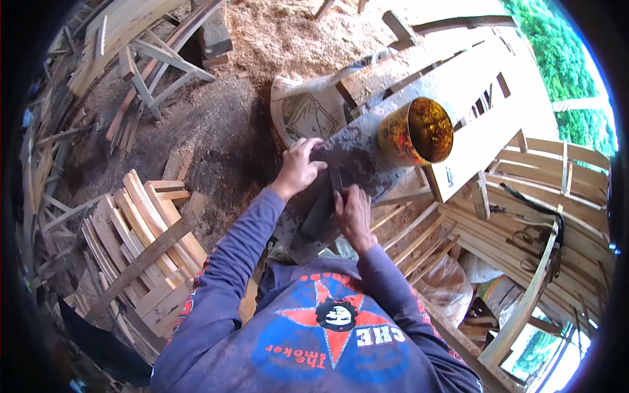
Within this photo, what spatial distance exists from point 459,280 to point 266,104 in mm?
2200

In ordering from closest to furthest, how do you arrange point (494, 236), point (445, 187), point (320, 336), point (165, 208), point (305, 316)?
point (320, 336) → point (305, 316) → point (445, 187) → point (165, 208) → point (494, 236)

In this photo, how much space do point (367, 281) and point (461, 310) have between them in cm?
182.7

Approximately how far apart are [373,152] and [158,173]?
55.84 inches

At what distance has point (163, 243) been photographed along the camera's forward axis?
2.169 ft

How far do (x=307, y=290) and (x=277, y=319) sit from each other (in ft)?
0.332

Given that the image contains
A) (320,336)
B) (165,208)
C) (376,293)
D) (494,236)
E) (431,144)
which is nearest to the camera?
(320,336)

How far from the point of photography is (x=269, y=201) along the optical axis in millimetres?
378

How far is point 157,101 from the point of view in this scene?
2.829ft

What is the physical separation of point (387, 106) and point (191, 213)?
798mm

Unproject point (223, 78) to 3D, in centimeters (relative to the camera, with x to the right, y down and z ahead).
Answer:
(-67.4, -88.4, 114.3)

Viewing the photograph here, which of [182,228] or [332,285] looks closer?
[332,285]

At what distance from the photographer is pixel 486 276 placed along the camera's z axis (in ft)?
4.230

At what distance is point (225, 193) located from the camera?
4.167ft

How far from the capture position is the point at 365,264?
410 mm

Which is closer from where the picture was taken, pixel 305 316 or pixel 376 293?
pixel 305 316

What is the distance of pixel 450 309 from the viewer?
1.363 m

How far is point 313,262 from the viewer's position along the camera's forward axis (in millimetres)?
506

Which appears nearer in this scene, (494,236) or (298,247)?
(298,247)

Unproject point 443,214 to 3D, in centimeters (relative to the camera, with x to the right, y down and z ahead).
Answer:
(109.6, 11.8, 148.2)

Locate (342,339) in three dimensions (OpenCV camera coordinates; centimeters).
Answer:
(3.7, 20.0, 23.9)

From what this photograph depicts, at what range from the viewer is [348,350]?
21.6 centimetres

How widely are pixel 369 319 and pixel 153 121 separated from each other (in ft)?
5.539
